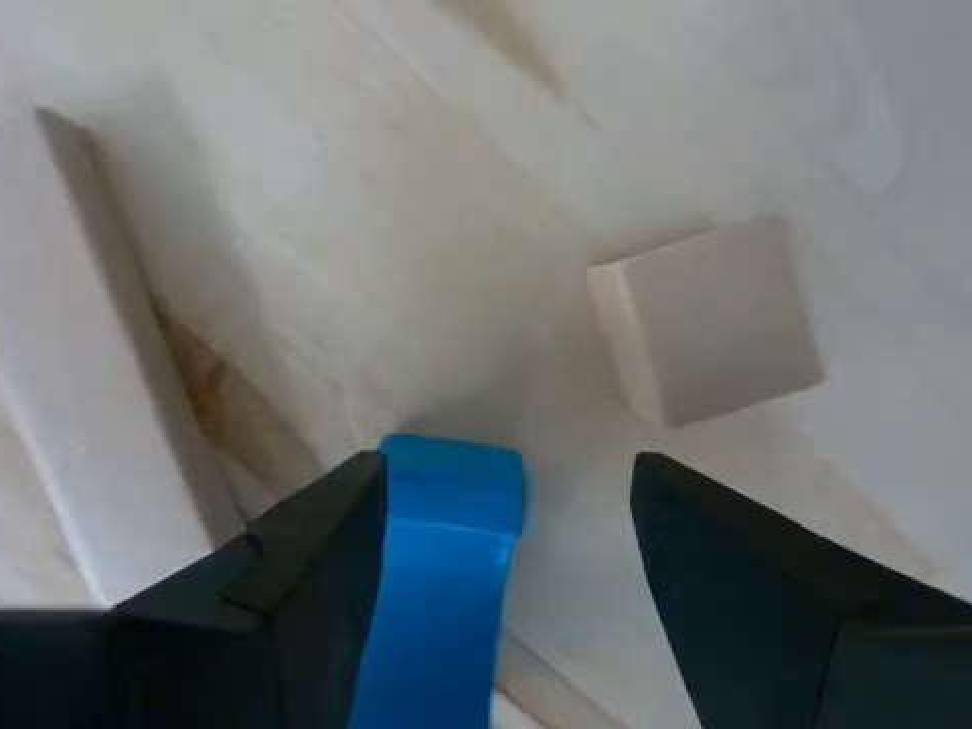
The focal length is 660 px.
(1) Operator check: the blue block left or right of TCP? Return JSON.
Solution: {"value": "left"}
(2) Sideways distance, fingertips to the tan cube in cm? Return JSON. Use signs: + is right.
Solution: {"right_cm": 3.1}
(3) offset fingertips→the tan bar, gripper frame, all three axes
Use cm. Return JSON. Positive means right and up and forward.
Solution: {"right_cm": -9.2, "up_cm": 1.5, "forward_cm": 2.7}
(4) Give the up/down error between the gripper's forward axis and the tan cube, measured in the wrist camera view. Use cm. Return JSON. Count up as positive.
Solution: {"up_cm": 2.6}
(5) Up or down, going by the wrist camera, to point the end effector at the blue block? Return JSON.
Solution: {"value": "down"}
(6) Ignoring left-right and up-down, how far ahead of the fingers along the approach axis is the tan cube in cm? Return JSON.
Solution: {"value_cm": 1.0}
